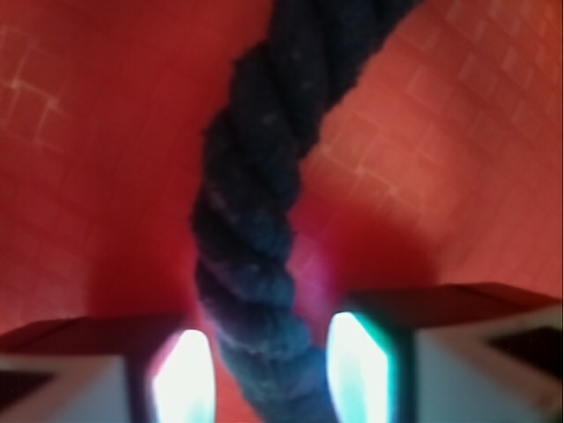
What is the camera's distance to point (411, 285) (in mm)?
67

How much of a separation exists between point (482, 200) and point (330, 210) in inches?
1.39

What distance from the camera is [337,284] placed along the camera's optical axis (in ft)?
0.215

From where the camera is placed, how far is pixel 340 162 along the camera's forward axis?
5.8cm

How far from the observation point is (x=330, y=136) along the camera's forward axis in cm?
5.6

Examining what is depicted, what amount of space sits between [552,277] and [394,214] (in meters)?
0.054

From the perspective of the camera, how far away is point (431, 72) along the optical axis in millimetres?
54

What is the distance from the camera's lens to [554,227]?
6.6 centimetres

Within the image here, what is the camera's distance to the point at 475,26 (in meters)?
0.052

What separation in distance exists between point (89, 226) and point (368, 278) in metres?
0.061

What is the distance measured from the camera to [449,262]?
66 mm

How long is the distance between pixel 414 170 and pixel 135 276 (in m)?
0.063

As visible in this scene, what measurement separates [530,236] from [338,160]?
0.177 ft

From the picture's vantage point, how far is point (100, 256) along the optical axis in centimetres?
5.9

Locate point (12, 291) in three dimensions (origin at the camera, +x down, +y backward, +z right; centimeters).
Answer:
(1.7, -6.0, -5.7)

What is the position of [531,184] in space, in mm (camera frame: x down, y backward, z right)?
(-7, -63, 62)

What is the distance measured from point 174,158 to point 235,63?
0.021 metres

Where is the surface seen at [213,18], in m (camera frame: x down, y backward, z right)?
(-0.034, -0.049, -0.009)
